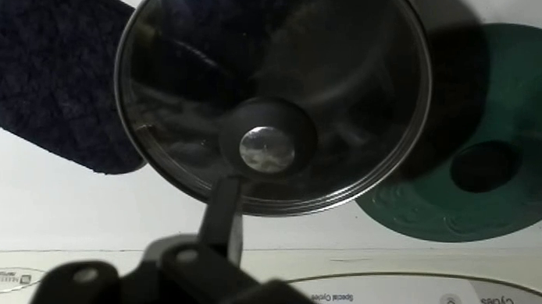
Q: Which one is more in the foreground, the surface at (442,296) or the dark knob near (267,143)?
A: dark knob near (267,143)
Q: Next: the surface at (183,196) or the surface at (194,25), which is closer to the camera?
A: surface at (194,25)
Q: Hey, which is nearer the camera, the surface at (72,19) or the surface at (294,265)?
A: surface at (72,19)
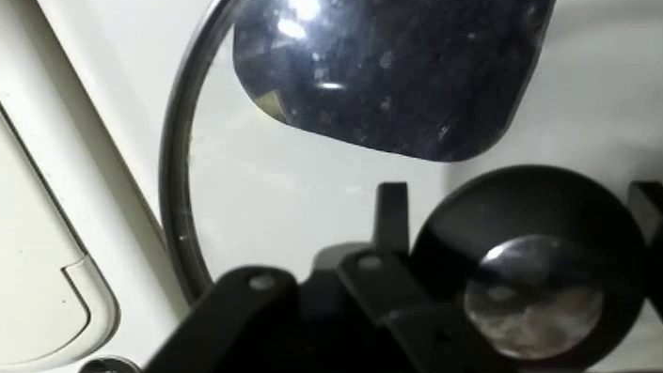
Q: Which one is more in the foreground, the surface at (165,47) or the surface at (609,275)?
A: surface at (609,275)
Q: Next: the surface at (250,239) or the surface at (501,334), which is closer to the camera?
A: surface at (501,334)
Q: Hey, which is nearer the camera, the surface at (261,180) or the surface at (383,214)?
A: surface at (383,214)
